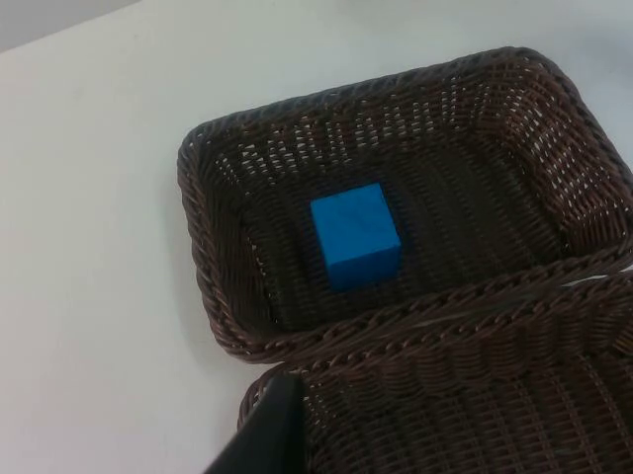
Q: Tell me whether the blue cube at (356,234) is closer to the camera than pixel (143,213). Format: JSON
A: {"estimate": true}
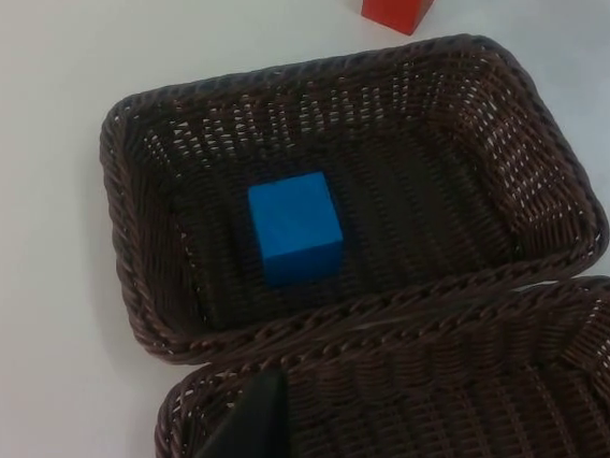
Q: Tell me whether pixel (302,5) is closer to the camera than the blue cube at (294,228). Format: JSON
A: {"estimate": false}
